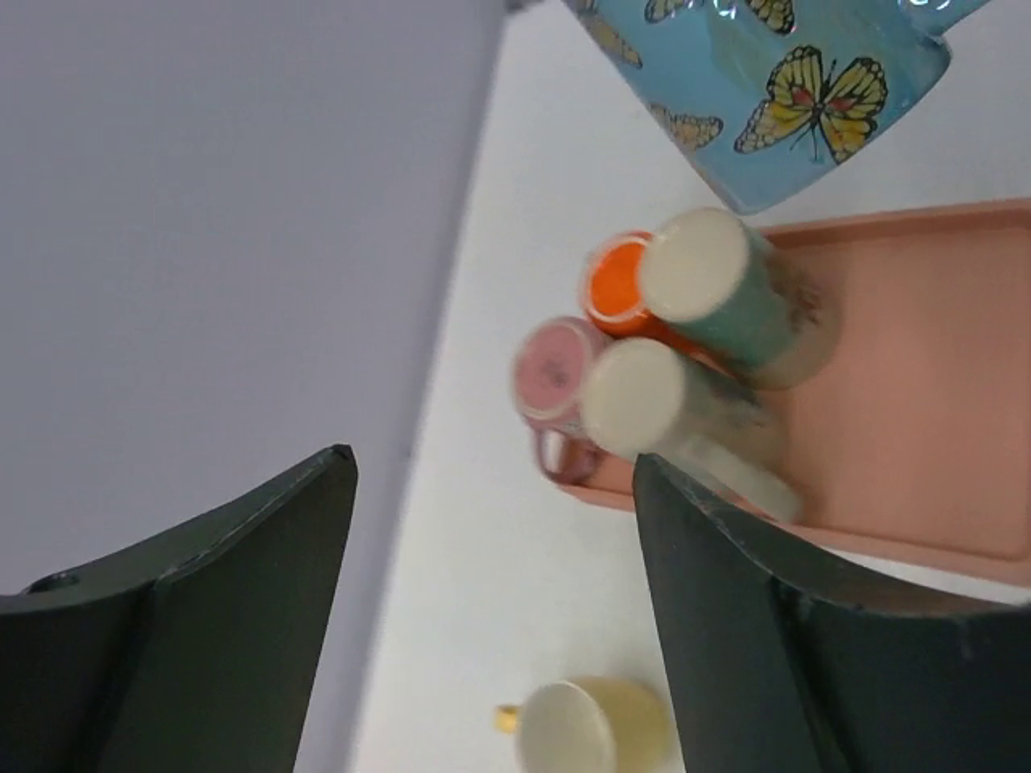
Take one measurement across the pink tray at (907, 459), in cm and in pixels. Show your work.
Actual size ≈ 22.9 cm
Opposite edges: (897, 213), (897, 559)
Size in pixels = 559 - 213 = 346 px
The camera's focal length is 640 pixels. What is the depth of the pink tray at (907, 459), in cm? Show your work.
Depth = focal length * actual size / size in pixels = 640 * 22.9 / 346 = 42.4 cm
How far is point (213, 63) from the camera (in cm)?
58.7
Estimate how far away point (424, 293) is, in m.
0.785
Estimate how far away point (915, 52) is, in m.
0.190
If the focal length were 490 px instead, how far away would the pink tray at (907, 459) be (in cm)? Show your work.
Depth = focal length * actual size / size in pixels = 490 * 22.9 / 346 = 32.4 cm
